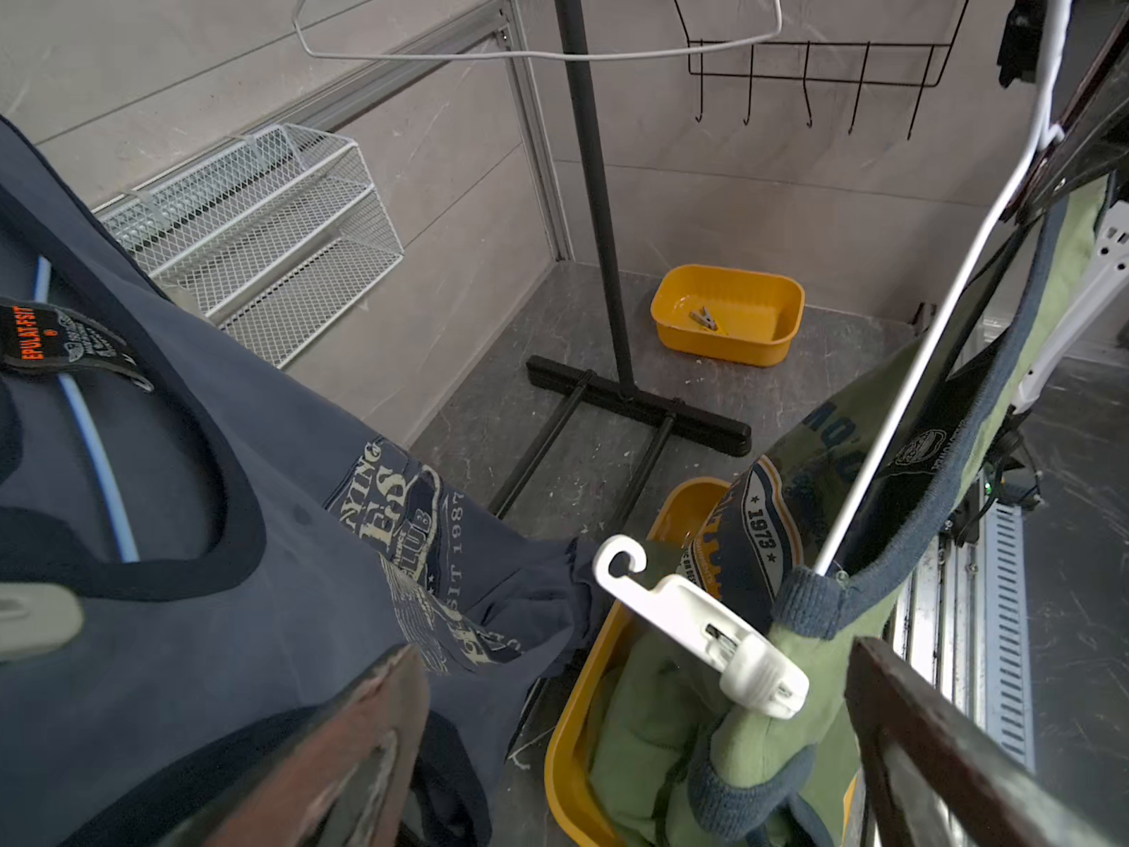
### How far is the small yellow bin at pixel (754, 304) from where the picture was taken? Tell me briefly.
The depth is 869 mm.

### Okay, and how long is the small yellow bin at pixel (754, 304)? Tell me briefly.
Somewhere around 258 mm.

